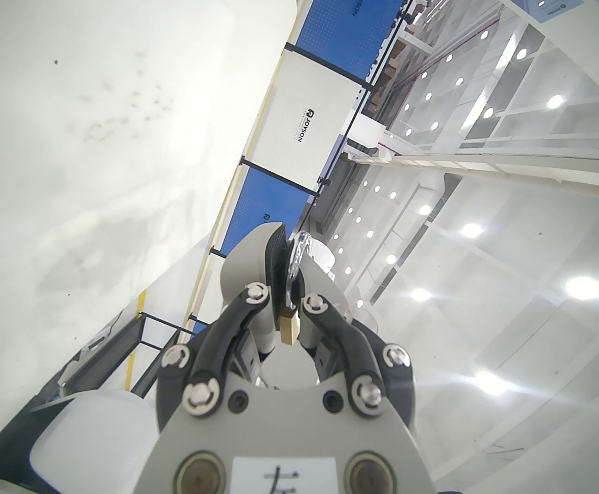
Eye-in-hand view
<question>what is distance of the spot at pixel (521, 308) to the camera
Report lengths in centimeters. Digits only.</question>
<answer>590</answer>
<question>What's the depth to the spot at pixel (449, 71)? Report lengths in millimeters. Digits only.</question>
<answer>9495</answer>
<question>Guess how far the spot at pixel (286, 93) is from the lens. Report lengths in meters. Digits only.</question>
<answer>2.76</answer>
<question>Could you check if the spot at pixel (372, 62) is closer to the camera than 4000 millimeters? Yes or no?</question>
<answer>yes</answer>
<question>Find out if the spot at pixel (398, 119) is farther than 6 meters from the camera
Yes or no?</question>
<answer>yes</answer>
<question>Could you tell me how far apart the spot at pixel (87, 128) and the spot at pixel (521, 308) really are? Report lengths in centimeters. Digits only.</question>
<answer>897</answer>
